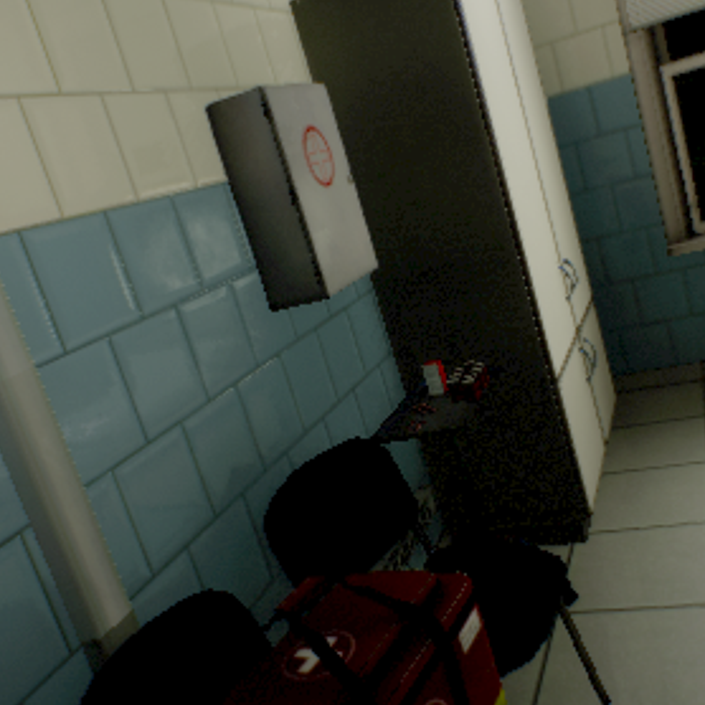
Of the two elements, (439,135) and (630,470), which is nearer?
(439,135)

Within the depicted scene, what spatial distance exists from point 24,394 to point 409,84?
1.73 metres

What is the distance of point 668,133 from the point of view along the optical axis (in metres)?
3.93

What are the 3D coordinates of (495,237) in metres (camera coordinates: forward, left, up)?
(2.72, -0.49, 0.39)

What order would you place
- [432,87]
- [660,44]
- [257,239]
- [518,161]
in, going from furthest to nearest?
[660,44], [518,161], [432,87], [257,239]

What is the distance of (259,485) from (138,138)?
91 cm

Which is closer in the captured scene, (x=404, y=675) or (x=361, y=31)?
(x=404, y=675)

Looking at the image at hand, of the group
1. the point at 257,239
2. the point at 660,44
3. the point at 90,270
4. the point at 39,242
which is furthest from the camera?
the point at 660,44

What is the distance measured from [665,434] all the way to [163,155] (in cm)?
264

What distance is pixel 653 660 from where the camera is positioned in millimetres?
2255

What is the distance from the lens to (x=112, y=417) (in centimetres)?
171

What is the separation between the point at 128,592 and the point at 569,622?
1142 millimetres

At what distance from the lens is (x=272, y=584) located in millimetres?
2111

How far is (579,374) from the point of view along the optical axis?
126 inches

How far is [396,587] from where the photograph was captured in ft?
4.83

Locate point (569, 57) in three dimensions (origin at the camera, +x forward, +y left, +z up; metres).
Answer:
(3.91, -1.08, 1.45)

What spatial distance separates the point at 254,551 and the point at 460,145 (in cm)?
146

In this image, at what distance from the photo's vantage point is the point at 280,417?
90.0 inches

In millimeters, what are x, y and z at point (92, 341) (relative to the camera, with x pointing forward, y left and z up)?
(1699, 526, 25)

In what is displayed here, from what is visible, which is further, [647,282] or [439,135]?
[647,282]

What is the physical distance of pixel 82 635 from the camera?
153cm

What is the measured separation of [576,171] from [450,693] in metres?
3.24

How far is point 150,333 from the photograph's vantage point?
186 centimetres
